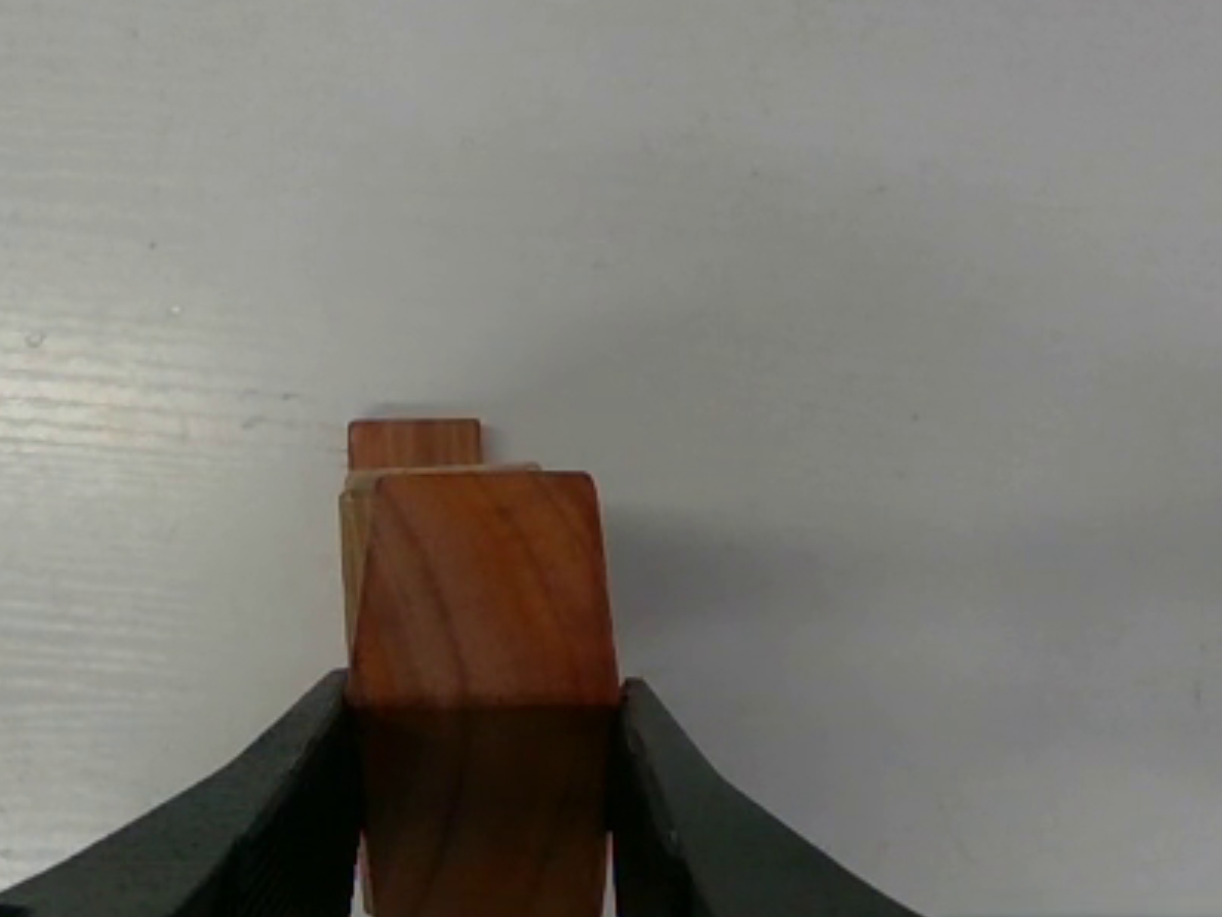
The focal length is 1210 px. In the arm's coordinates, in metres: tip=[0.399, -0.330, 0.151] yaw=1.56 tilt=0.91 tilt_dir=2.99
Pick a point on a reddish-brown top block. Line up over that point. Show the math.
Reddish-brown top block: at (478, 684)
Spot straight below the gripper: (486, 695)
Error right in the picture ≈ -0.002 m
Error up in the picture ≈ 0.002 m
Picture right, in the arm's axes = (cos(yaw), sin(yaw)) = (cos(1.56), sin(1.56)) = (0.011, 1.000)
Picture up, in the arm's axes = (-sin(yaw), cos(yaw)) = (-1.000, 0.011)
Move = error right · picture right + error up · picture up = -0.002 · (0.011, 1.000) + 0.002 · (-1.000, 0.011) = (-0.002, -0.002) m
Goal = tip + move = (0.399, -0.330) + (-0.002, -0.002) = (0.397, -0.332) m
Length of the move = √((-0.002)² + (-0.002)²) = 0.003 m
Already lined up (within 0.02 m)? 0.003 < 0.02, so yes
